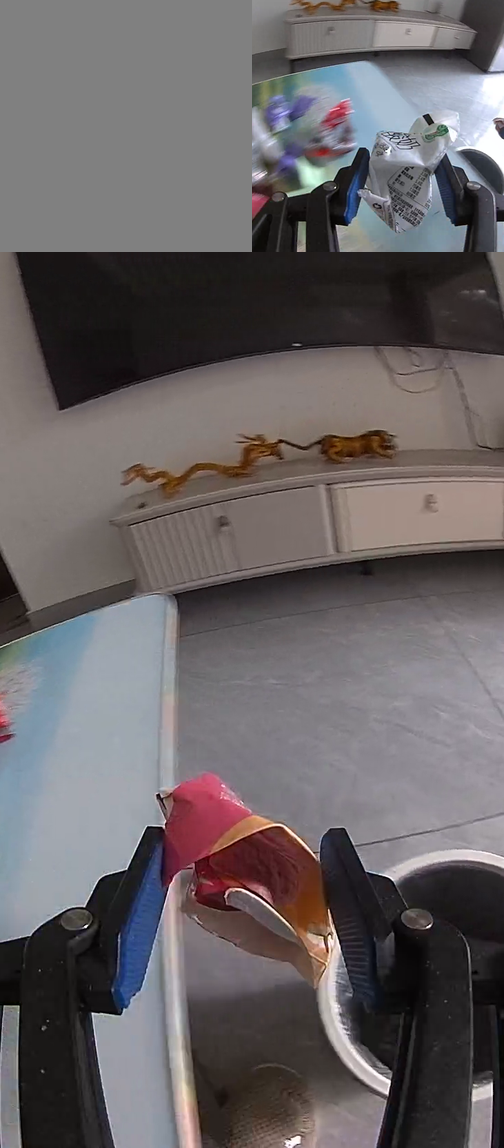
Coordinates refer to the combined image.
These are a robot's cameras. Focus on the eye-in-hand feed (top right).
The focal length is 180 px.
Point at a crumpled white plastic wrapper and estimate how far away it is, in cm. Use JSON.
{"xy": [410, 170], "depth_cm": 10.7}
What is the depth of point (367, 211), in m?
0.200
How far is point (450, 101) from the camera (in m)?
1.253
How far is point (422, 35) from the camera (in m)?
1.489
